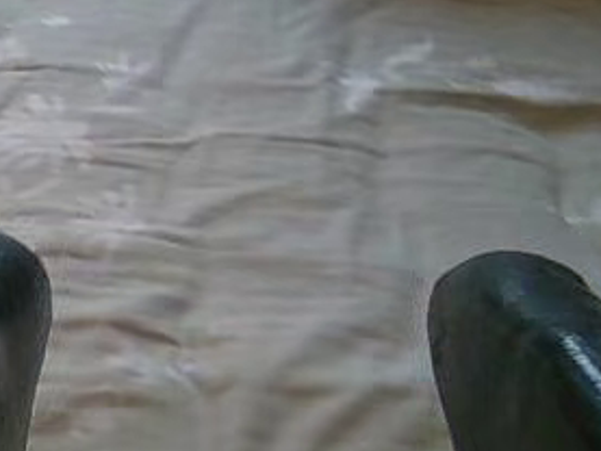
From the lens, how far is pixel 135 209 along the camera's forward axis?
1.774ft

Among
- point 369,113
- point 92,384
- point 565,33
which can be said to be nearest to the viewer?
point 92,384

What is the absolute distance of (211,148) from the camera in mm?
608

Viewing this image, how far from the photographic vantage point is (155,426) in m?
0.416

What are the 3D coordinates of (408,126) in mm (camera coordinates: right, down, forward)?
(79, -74, 678)

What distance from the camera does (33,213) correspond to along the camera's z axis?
517 mm

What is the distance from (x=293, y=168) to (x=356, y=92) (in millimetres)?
123

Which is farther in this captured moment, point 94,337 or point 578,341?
point 94,337

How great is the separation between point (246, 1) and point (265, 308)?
381mm

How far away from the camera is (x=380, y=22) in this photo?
2.602 ft

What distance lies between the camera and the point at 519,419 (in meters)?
0.084

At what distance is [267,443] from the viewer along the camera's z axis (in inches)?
16.65

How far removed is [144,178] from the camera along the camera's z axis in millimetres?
565

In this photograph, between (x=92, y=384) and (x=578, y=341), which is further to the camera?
(x=92, y=384)

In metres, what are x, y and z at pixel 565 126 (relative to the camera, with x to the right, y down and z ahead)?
(0.204, -0.077, 0.718)

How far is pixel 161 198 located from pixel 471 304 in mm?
470

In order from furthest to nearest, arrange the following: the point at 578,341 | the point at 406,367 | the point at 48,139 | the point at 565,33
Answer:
the point at 565,33
the point at 48,139
the point at 406,367
the point at 578,341

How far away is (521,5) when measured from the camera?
2.826 ft

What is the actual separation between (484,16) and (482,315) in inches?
30.82

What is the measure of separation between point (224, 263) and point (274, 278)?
31mm

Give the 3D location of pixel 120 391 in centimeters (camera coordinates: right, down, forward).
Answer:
(-9.1, 8.4, 42.8)

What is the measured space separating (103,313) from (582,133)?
0.427 meters

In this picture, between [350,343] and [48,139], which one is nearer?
[350,343]
